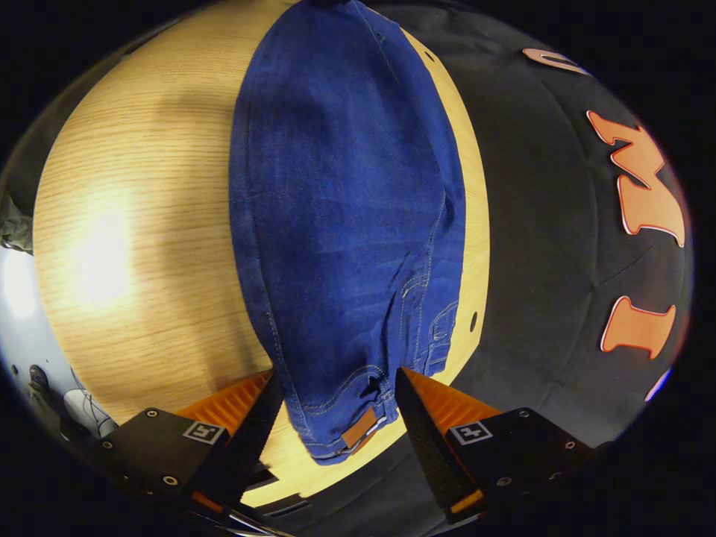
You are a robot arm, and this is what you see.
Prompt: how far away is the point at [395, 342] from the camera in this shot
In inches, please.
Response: 7.5

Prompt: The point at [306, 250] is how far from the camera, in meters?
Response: 0.120

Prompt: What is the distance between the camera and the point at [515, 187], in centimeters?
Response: 50.9

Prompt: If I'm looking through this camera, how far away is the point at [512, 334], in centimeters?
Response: 58.0

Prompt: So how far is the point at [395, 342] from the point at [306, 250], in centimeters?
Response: 12.2

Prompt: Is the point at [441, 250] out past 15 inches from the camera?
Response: No

